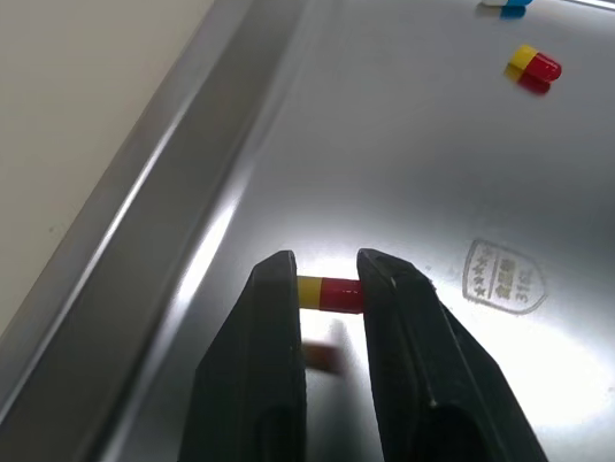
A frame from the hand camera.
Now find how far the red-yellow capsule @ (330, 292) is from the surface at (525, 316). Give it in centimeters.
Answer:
6.0 cm.
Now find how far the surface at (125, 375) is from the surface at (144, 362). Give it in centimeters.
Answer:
0.5 cm.
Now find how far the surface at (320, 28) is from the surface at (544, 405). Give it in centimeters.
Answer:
14.6 cm.
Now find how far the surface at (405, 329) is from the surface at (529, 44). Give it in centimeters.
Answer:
15.8 cm.
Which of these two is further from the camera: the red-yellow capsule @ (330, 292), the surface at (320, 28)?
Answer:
The surface at (320, 28).
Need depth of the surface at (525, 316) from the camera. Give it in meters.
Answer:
0.122 m.
